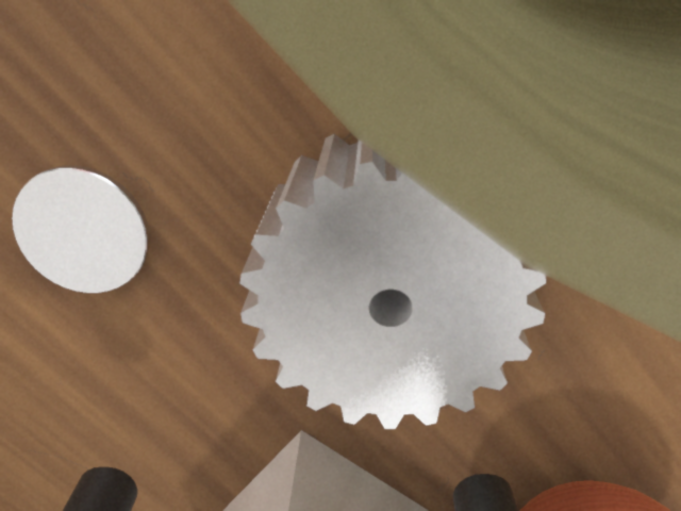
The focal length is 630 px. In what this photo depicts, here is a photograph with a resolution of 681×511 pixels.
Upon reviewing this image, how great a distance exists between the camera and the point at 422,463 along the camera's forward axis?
0.130 m

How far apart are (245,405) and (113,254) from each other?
1.56 inches

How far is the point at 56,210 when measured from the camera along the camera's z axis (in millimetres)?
107

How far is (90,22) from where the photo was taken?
0.315 ft

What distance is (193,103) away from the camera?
10.0 centimetres

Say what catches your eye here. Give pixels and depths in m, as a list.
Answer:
- gear (365, 259): 0.087 m
- coin (81, 229): 0.109 m

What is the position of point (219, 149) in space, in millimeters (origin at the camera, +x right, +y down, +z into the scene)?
(-20, -17, 103)

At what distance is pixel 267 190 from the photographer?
0.106 metres

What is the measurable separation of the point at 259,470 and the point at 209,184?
6.4cm

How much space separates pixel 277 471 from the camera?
0.125 m

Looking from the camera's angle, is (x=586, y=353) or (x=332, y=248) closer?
(x=332, y=248)

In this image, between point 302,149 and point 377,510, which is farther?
point 377,510

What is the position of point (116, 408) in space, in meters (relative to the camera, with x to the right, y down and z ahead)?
(-0.046, 0.031, 0.128)

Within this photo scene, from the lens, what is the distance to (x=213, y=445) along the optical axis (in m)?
0.131

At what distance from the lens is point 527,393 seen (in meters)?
0.121

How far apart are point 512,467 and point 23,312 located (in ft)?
0.333

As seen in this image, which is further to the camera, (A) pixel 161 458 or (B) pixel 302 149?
(A) pixel 161 458

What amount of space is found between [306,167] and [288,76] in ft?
0.047
